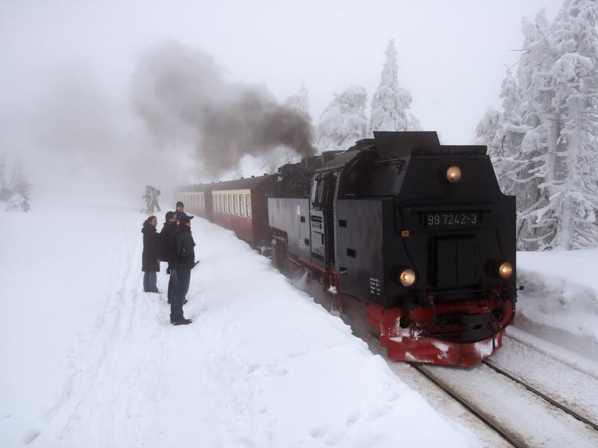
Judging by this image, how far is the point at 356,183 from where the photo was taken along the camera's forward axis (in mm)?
6759

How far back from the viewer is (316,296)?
992cm

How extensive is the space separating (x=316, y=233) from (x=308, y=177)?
2560 mm

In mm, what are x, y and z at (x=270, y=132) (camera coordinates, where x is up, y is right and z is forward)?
(4338, -1354, 19636)

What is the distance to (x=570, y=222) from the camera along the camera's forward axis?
12533 mm

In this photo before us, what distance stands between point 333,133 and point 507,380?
2401 centimetres

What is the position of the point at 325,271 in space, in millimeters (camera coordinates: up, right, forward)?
(-892, 492, 7728)

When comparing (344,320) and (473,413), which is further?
(344,320)

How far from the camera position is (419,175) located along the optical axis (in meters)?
5.65

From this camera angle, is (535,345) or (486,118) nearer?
(535,345)

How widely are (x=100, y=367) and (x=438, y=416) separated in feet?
14.5

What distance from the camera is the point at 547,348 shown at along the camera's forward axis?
6.25m

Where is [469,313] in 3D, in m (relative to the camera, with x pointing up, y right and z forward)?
(-1.24, 2.35, 5.65)

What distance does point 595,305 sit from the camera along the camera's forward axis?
631 centimetres

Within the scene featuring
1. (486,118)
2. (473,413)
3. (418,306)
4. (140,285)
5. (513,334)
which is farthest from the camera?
(486,118)

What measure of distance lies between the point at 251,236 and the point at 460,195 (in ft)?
34.5

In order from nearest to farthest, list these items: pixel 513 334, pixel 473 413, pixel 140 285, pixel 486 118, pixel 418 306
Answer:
1. pixel 473 413
2. pixel 418 306
3. pixel 513 334
4. pixel 140 285
5. pixel 486 118

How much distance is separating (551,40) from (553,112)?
2.15 m

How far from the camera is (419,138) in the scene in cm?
670

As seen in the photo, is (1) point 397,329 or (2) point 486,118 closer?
(1) point 397,329

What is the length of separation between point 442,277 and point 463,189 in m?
1.32

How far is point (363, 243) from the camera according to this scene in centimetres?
601

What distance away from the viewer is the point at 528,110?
1376 cm
